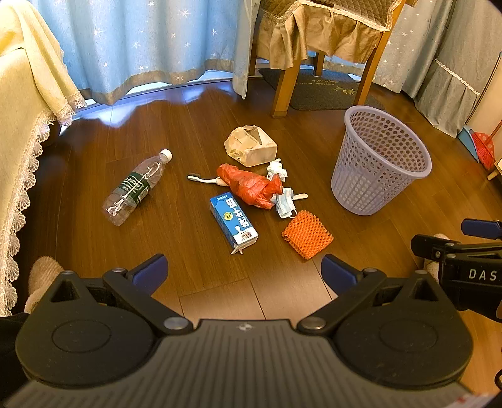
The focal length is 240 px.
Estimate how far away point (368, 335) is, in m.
0.051
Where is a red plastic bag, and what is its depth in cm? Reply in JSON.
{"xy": [251, 185], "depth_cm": 49.4}
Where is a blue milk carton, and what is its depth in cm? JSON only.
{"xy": [233, 222], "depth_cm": 47.7}
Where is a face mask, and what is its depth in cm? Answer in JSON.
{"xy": [285, 204], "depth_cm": 53.4}
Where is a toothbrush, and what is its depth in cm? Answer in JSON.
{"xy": [197, 178], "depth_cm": 57.3}
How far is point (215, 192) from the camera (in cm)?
56.7
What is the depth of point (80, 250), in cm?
43.4
